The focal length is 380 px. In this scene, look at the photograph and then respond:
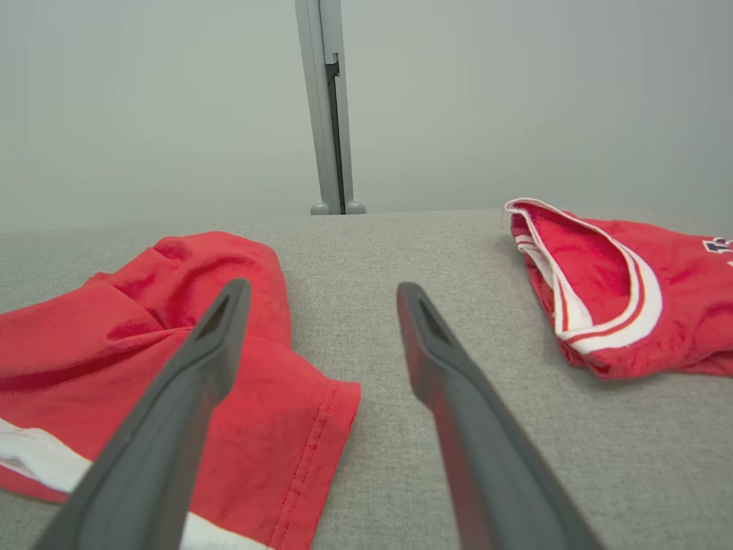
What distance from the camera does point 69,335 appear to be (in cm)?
20.0

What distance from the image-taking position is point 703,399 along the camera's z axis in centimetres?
22.5

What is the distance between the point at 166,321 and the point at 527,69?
618 mm

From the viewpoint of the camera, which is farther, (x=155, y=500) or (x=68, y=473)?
(x=68, y=473)

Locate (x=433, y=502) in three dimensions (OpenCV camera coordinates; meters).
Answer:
(0.032, 0.110, 0.185)

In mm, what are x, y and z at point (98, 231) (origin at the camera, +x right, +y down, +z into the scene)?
(-356, -59, 461)

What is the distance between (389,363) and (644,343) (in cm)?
14.8

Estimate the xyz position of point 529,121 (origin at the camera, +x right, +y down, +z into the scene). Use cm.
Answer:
(26.2, -24.9, 62.7)

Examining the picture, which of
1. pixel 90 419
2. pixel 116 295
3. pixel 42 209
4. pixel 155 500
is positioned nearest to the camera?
pixel 155 500

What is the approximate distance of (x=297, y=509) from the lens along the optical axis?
172mm

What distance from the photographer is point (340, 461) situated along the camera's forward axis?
19.9cm

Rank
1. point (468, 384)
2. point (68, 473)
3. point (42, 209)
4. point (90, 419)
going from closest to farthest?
point (468, 384) → point (68, 473) → point (90, 419) → point (42, 209)

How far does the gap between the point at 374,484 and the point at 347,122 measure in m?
0.591

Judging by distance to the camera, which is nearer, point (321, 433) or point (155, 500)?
point (155, 500)

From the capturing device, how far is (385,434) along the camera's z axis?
0.211 metres

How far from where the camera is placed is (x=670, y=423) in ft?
0.703

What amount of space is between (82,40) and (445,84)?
62.5cm

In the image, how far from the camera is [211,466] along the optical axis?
17.1 centimetres

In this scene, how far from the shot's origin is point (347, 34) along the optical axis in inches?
22.36

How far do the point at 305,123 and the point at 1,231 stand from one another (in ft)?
2.822

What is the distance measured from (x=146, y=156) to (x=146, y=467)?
0.808 metres

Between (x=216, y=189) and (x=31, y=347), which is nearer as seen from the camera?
(x=31, y=347)

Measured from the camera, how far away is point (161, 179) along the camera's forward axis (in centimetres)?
73.1
